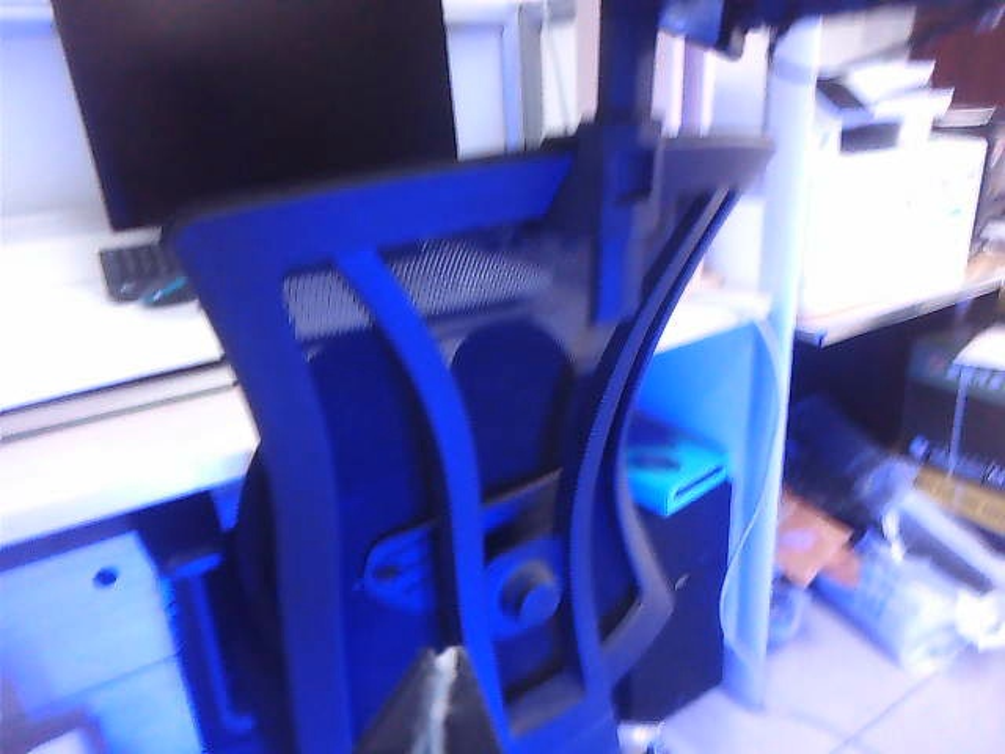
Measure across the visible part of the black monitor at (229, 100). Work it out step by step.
Actual span: about 54.7 cm
Opposite edges: (83, 115), (447, 80)
Span in the image = sqrt((447 - 83)^2 + (115 - 80)^2) = 366 px
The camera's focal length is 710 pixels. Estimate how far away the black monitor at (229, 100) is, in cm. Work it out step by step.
Depth = focal length * actual span / span in the image = 710 * 54.7 / 366 = 106.1 cm
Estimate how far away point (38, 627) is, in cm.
78.1
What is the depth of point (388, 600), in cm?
62.8
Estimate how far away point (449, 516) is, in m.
0.586
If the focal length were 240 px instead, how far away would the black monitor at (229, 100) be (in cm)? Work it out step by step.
Depth = focal length * actual span / span in the image = 240 * 54.7 / 366 = 35.9 cm
